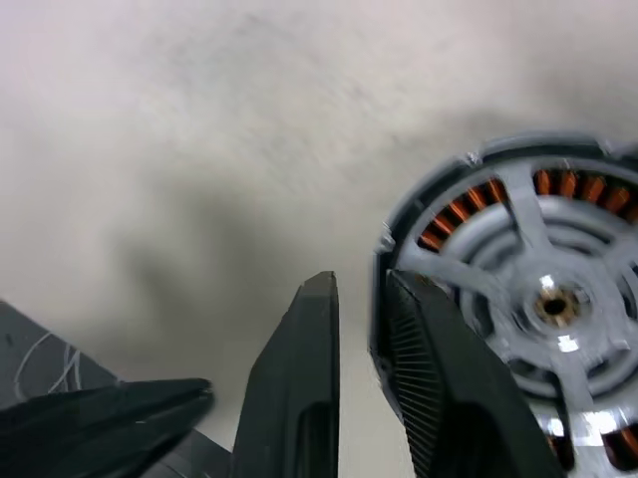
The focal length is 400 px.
Prompt: Which is further into the scene, the motor housing at (469, 199) or the surface at (479, 71)?
a: the surface at (479, 71)
b: the motor housing at (469, 199)
Response: a

Prompt: What depth does the camera see the spoked rotor at (543, 300) at?
a: 4cm
b: 9cm
Response: b

Prompt: Compute the depth of the surface at (202, 170) in camera coordinates.
a: 12cm
b: 26cm
c: 18cm
Response: c

